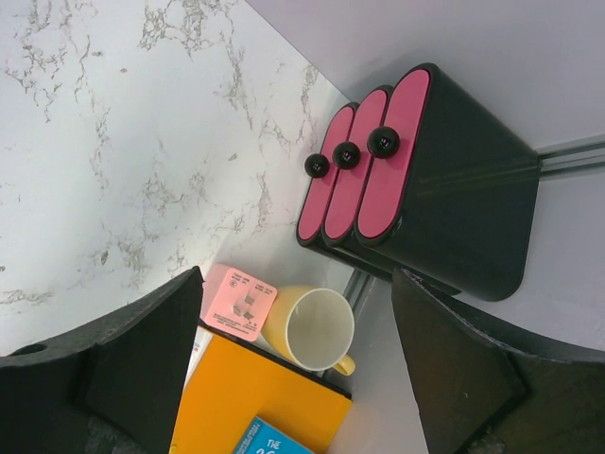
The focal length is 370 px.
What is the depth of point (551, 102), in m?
0.38
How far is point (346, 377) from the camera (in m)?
0.51
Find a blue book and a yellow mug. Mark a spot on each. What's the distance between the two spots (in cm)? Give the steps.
Blue book: at (261, 439), depth ~ 40.1 cm
Yellow mug: at (309, 325), depth ~ 41.0 cm
Difference across the image ~ 13.3 cm
Depth difference = 41.0 - 40.1 = 0.9 cm
Total distance = sqrt(difference across the image**2 + depth difference**2) = sqrt(13.3**2 + 0.9**2) = 13.3 cm
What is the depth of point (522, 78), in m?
0.37
